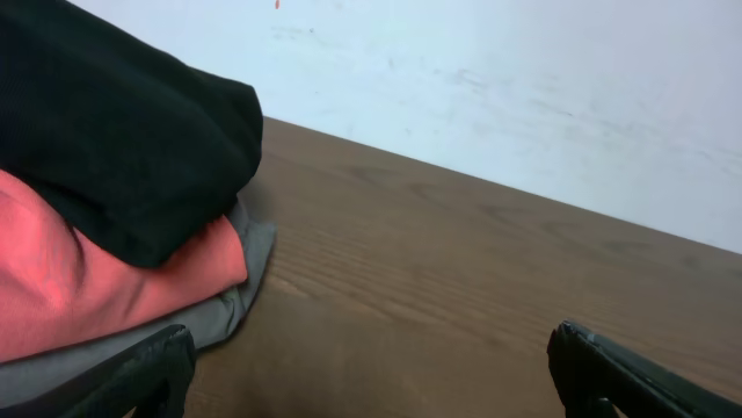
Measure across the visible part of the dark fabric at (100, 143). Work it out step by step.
Physical size ≈ 8.4 cm
Edge pixels: (67, 218), (146, 45)
Size in the image = √((146 − 67)² + (218 − 45)²) = 190 px
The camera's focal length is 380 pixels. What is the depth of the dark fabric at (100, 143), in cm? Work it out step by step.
Depth = focal length × physical size ÷ size in the image = 380 × 8.4 ÷ 190 = 16.8 cm
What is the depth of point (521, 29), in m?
0.501
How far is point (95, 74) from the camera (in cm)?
14.9
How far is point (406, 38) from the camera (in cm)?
52.3
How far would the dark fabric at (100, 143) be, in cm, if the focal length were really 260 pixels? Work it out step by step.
Depth = focal length × physical size ÷ size in the image = 260 × 8.4 ÷ 190 = 11.5 cm
